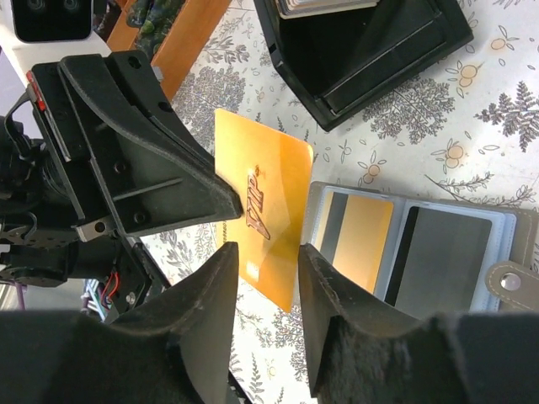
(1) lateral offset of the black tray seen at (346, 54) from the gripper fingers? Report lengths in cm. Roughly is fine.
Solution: Right: 7 centimeters.
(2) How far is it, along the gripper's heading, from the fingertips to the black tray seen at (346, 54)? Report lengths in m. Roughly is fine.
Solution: 0.23 meters.
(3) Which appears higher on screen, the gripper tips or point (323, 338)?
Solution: The gripper tips.
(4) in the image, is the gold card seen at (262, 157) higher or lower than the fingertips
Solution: Higher.
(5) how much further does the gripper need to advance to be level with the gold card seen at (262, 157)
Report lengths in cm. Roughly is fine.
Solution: 3 centimeters.
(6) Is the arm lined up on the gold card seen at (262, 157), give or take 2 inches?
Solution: Yes.
